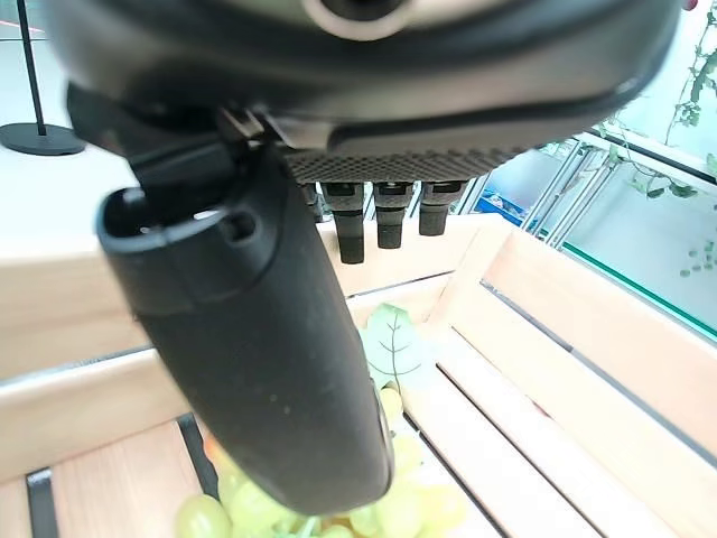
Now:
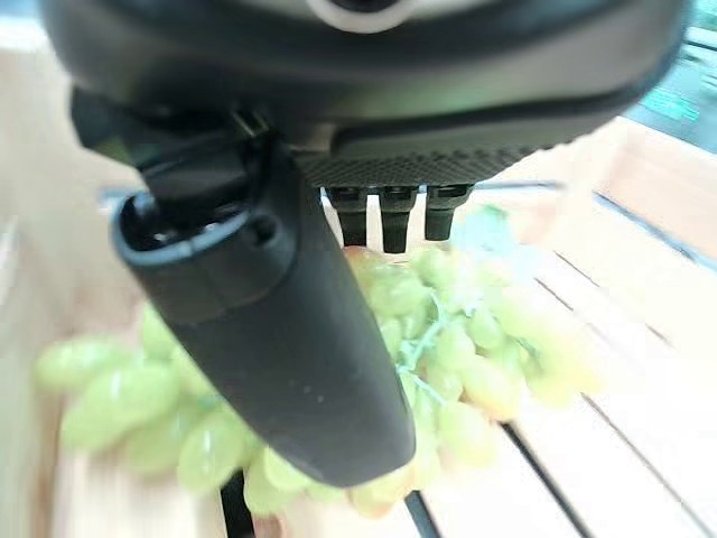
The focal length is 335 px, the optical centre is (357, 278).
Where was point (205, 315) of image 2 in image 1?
on the gripper
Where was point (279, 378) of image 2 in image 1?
on the gripper
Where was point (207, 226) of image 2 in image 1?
moved
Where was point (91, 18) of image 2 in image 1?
on the gripper
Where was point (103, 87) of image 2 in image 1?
on the gripper
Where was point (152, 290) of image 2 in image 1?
on the gripper
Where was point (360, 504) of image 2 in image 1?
out of view
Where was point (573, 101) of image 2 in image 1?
on the gripper
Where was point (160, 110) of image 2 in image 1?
on the gripper
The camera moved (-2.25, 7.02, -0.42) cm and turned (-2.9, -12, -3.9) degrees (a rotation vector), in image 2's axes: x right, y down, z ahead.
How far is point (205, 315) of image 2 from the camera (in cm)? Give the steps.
Same point in image 1: it moves with the camera, so can't triangulate
Depth ≈ 5.5 cm
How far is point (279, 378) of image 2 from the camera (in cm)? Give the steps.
Same point in image 1: it moves with the camera, so can't triangulate
Depth ≈ 6.4 cm
